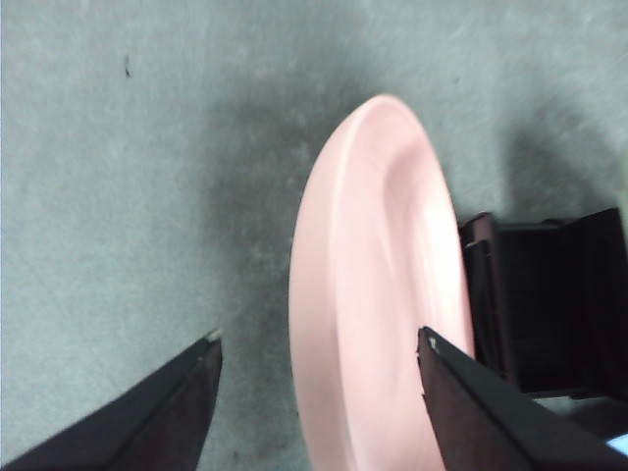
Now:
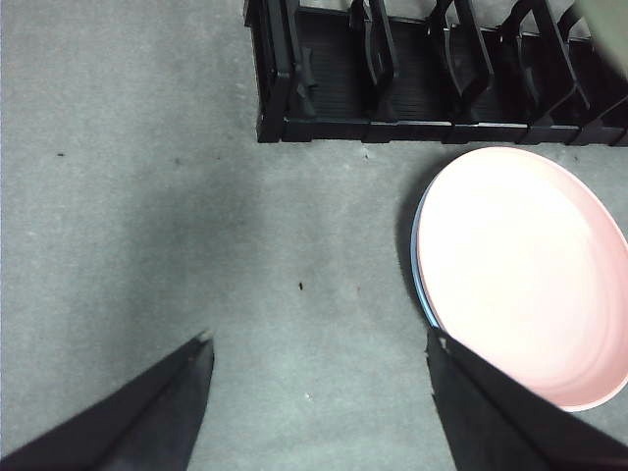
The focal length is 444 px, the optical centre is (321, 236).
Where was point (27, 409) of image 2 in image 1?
out of view
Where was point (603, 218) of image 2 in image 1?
out of view
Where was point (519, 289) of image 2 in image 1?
out of view
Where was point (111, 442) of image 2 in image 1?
on the gripper
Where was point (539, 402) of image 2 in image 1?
on the gripper
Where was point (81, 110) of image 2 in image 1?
hidden
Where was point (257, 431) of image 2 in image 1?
out of view
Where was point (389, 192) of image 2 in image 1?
out of view
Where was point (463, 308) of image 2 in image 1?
out of view
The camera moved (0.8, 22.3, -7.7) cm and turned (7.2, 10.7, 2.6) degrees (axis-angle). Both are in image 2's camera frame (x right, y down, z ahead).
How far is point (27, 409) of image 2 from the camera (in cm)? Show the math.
Match in image 1: out of view, so can't triangulate
Estimated depth ≈ 24.7 cm
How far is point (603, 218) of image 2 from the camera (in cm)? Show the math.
Match in image 1: out of view, so can't triangulate
Estimated depth ≈ 38.1 cm
